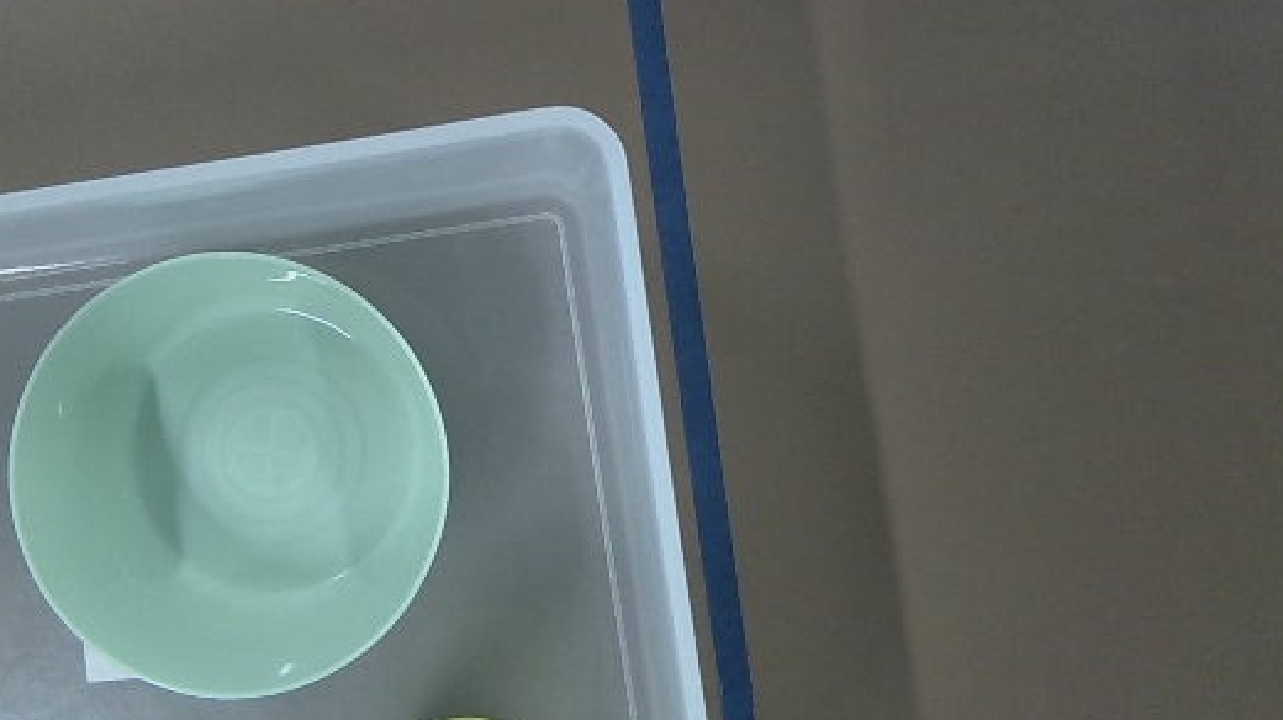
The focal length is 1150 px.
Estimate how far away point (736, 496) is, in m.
0.345
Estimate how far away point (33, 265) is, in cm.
34.5
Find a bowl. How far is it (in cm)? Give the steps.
Position in the image: (228, 477)
Edges: (229, 252), (229, 696)
Size in the image = 696 - 252 = 444 px
Real size ≈ 12.5 cm
Depth = focal length * real size / size in the image = 1150 * 12.5 / 444 = 32.4 cm
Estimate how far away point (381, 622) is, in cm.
31.7
